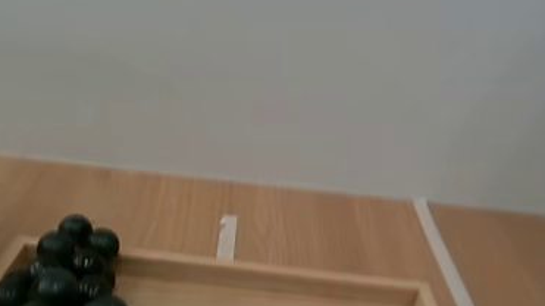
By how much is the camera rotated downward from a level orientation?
approximately 25 deg
